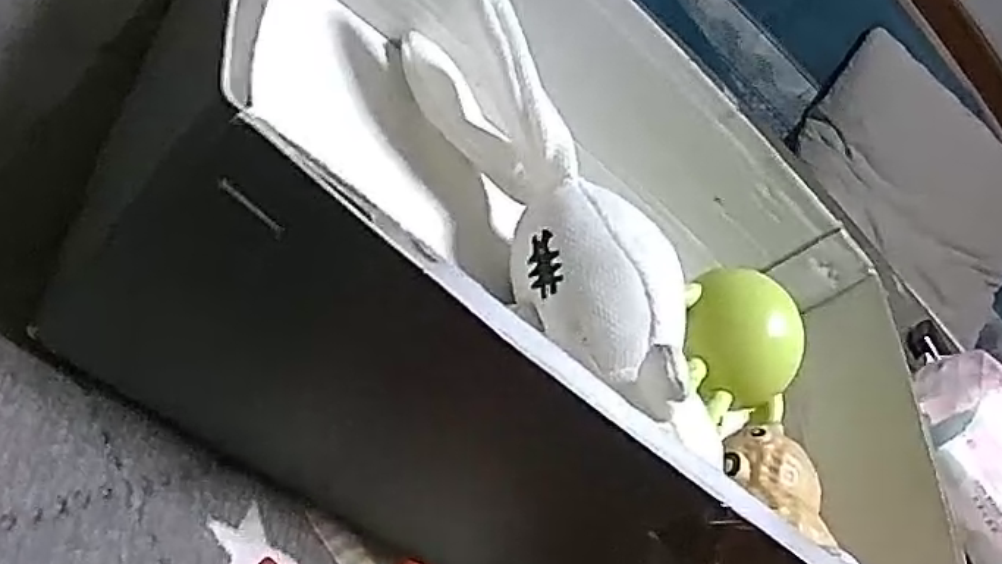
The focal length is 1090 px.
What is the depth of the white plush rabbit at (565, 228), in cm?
30.7
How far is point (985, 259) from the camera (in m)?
2.03
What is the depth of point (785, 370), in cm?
35.4
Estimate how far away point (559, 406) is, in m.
0.20
